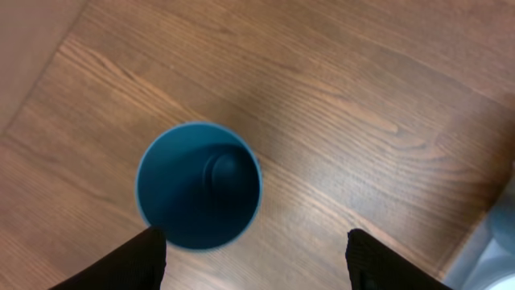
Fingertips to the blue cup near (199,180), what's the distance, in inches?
9 inches.
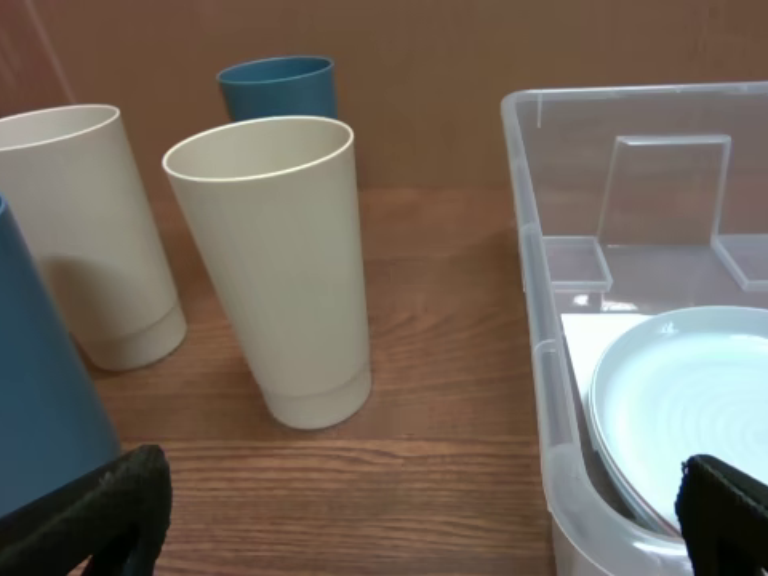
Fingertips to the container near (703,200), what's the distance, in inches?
17 inches.
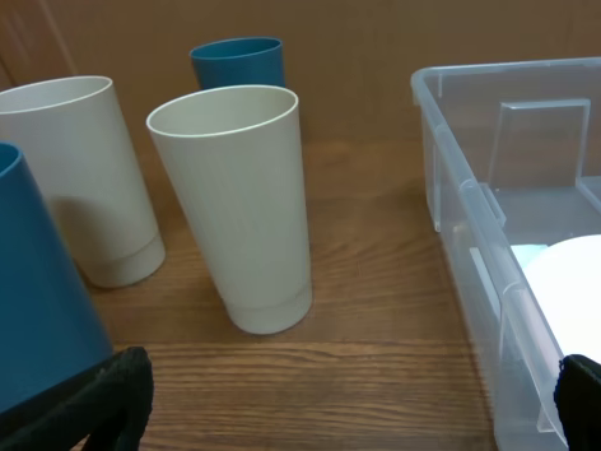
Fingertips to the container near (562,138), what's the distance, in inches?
16 inches.
